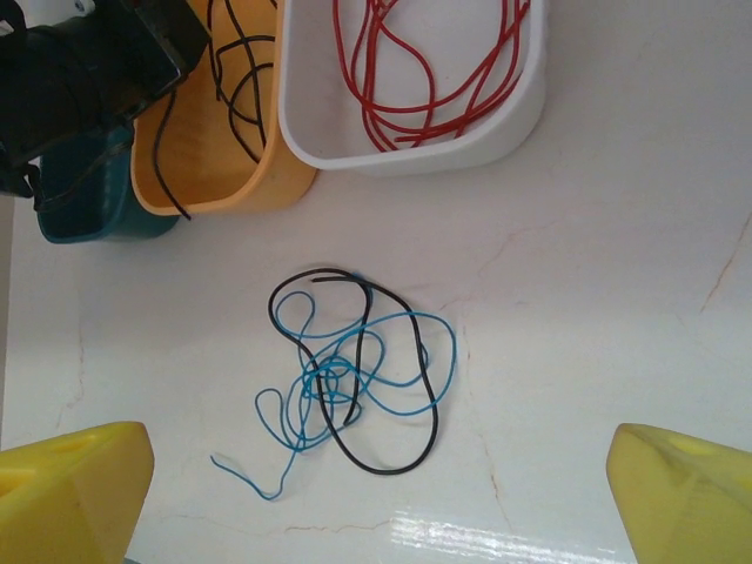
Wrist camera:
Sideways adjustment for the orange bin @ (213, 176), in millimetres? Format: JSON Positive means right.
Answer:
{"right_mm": -150}
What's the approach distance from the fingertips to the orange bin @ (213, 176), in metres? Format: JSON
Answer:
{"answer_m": 0.34}
